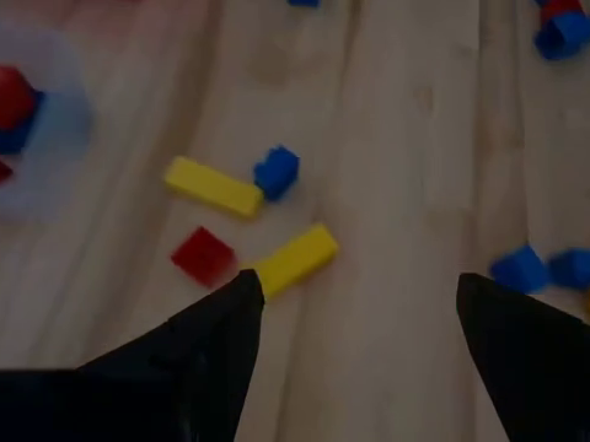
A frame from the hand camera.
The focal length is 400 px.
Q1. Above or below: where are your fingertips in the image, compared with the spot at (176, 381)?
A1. Above.

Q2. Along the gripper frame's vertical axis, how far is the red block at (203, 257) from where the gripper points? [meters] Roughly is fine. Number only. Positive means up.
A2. -0.06

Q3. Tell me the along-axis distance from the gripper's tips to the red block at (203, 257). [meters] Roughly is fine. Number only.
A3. 0.15

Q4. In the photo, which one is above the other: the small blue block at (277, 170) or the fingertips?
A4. The small blue block at (277, 170).

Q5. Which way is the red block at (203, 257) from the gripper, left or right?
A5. left

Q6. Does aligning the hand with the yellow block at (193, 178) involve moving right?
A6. Nope.

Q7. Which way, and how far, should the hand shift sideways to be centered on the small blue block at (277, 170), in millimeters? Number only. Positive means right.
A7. -51

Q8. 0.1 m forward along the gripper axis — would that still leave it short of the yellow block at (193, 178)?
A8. Yep.

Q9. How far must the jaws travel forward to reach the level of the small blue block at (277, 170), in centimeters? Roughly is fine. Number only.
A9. 20

